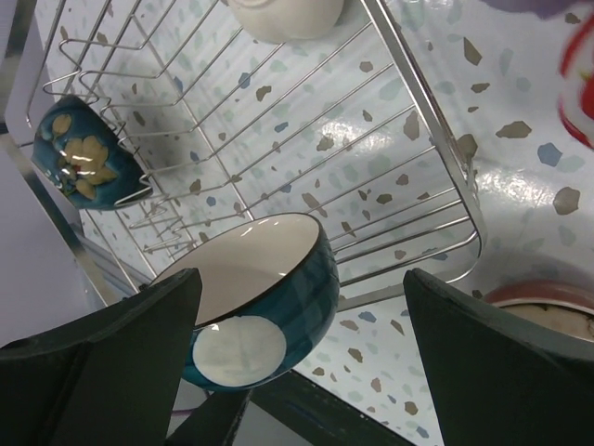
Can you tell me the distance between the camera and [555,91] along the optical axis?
213mm

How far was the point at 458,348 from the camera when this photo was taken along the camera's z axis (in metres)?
0.096

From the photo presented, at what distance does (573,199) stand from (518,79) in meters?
0.084

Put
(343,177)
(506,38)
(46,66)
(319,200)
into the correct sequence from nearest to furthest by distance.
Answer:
(506,38)
(343,177)
(319,200)
(46,66)

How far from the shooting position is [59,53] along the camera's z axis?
0.458 m

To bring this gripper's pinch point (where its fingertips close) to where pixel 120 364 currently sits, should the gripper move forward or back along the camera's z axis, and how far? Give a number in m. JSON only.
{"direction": "back", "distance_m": 0.065}

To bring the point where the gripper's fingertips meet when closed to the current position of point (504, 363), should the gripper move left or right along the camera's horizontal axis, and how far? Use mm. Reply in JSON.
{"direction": "right", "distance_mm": 42}

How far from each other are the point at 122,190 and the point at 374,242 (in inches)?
9.47

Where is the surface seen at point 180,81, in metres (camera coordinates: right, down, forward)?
(-0.125, -0.149, 0.367)

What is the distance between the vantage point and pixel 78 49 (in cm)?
43.5

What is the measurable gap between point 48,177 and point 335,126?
26.4 centimetres

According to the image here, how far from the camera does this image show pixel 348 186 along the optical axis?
1.028 ft

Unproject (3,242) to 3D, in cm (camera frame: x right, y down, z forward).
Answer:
(-46.7, 2.2, 55.9)

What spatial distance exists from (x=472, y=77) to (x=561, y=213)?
106 millimetres

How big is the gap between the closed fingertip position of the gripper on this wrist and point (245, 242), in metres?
0.109

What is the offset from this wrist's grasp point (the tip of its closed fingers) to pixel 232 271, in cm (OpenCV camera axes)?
(-4.6, 1.0, 9.1)

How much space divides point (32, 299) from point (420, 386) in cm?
65.7

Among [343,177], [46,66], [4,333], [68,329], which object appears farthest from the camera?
[4,333]

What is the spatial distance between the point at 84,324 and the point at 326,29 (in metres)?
0.231

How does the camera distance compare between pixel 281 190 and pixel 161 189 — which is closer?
pixel 281 190

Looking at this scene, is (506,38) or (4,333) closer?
(506,38)

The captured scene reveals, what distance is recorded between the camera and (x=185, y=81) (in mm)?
364

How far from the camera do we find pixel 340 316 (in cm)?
38.0

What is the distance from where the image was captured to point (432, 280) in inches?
4.81

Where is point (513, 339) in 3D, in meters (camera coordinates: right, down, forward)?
(0.042, 0.022, 0.073)

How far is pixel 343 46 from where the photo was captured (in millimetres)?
267
